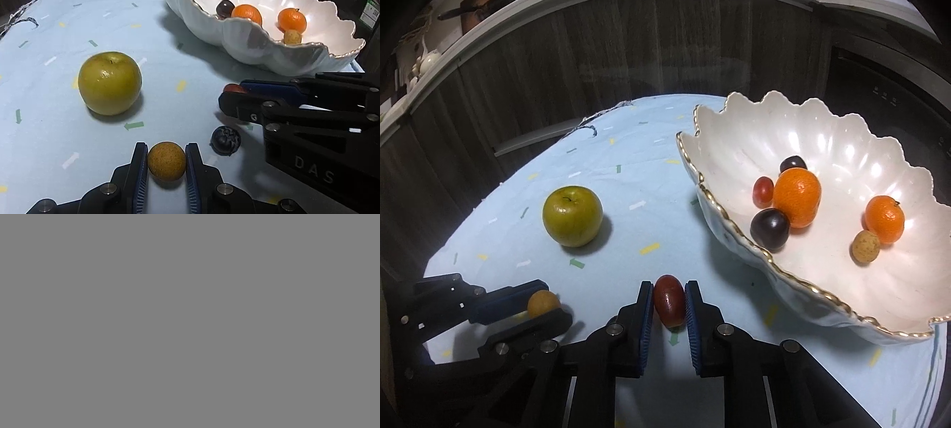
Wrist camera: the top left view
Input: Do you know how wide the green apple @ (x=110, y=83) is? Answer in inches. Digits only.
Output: 1.8
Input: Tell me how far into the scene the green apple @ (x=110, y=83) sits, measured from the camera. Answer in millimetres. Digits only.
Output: 135
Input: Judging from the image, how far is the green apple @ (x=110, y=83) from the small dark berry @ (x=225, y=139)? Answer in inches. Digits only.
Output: 3.4
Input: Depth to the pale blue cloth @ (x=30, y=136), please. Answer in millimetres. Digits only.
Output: 138
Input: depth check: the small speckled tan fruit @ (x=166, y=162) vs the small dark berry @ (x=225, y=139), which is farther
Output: small dark berry
